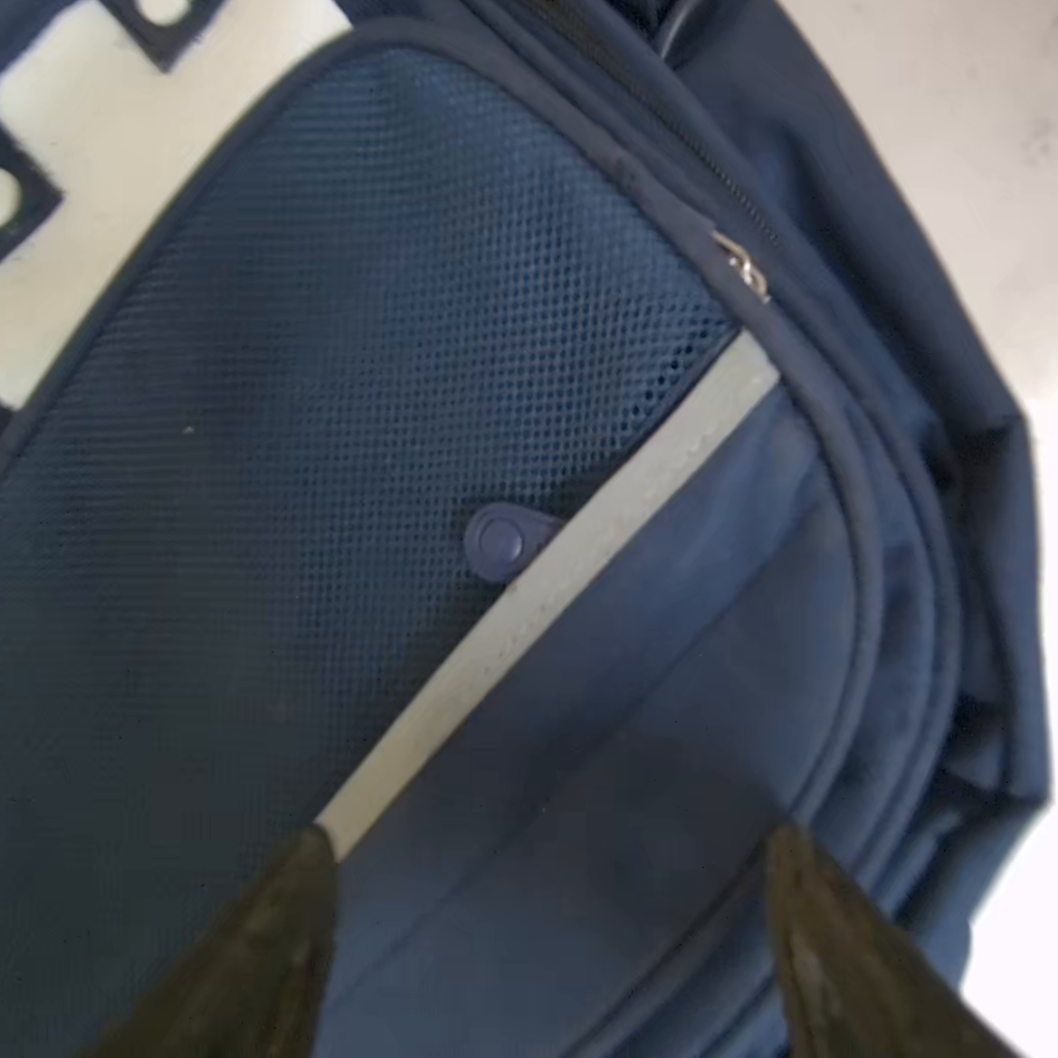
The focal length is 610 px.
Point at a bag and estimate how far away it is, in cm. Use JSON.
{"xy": [487, 528], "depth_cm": 10.6}
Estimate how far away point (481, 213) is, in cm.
11.2
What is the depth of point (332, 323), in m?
0.116
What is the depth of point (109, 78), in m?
0.143
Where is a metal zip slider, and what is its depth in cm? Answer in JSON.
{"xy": [740, 260], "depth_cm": 10.5}
